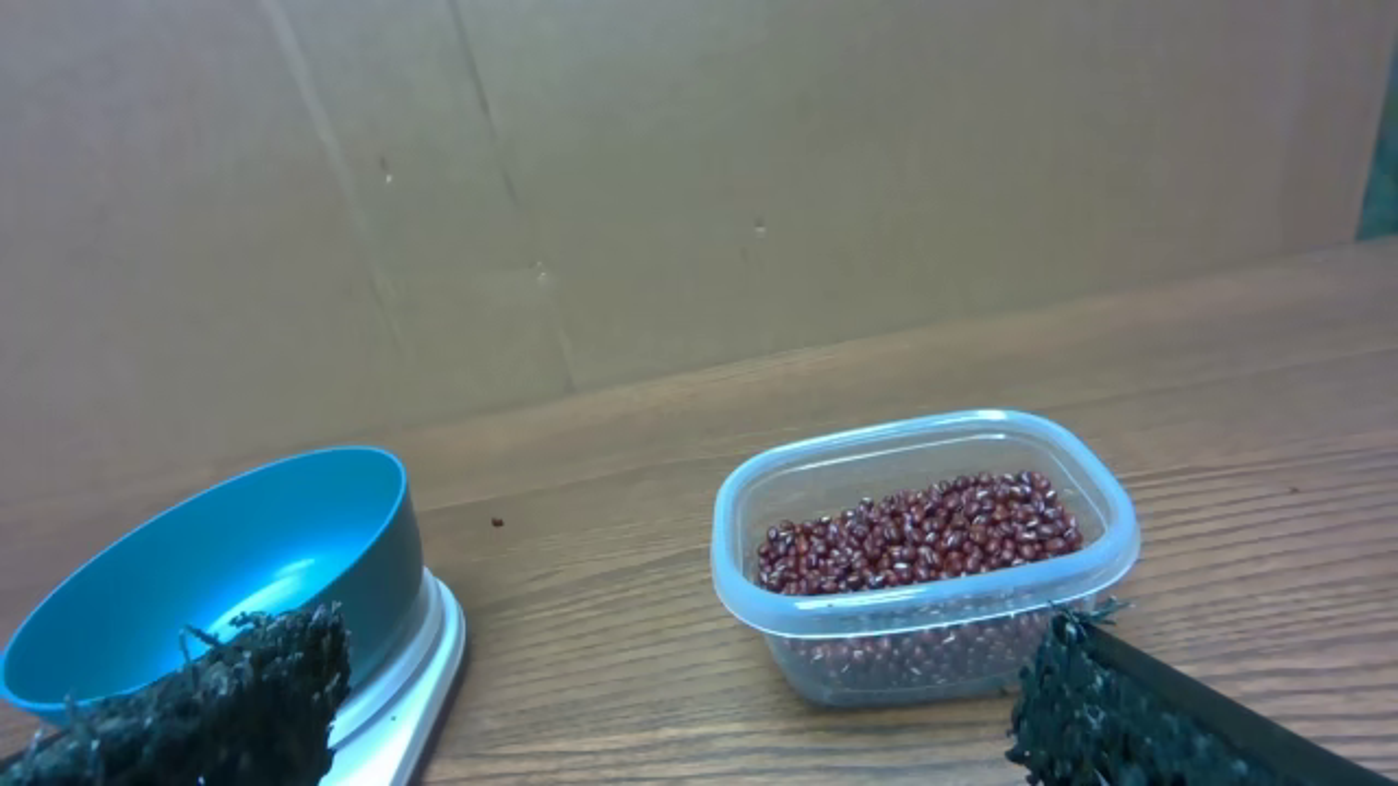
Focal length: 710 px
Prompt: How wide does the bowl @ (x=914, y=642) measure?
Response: 15.0 centimetres

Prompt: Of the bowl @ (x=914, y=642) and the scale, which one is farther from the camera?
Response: the scale

